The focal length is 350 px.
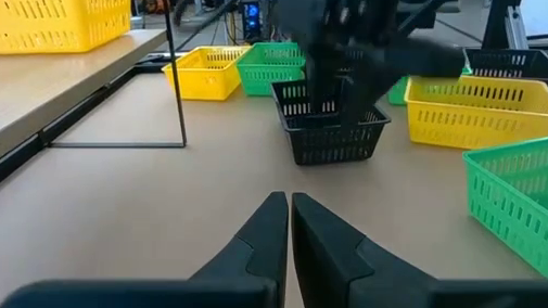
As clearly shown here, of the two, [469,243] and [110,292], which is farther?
[469,243]

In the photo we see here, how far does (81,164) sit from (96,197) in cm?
6.9

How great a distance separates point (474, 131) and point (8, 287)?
459 mm

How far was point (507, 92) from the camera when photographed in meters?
0.466

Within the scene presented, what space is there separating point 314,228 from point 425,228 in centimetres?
22.8

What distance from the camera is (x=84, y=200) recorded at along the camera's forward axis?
324 millimetres

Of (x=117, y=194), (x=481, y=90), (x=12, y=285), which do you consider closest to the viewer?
(x=12, y=285)

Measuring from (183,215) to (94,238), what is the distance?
0.074m

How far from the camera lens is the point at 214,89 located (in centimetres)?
53.9

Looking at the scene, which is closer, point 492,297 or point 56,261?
point 492,297

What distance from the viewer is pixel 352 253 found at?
0.223ft

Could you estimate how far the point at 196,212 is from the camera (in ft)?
0.994

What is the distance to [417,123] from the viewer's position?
409mm

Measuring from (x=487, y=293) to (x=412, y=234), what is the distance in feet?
0.838

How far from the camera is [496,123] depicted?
384 mm

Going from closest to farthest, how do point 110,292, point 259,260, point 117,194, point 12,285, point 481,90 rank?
point 110,292 → point 259,260 → point 12,285 → point 117,194 → point 481,90

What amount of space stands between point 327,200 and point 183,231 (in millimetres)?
126

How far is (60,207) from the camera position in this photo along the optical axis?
1.041ft

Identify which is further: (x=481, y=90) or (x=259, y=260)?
(x=481, y=90)

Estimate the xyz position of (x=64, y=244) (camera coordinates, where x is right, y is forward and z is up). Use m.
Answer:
(-0.172, 0.280, -0.074)

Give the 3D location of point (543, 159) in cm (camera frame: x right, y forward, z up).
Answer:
(24.2, 32.6, -0.5)

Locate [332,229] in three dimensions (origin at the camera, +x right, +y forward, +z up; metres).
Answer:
(0.013, 0.079, -0.017)

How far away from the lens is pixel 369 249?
0.228 feet
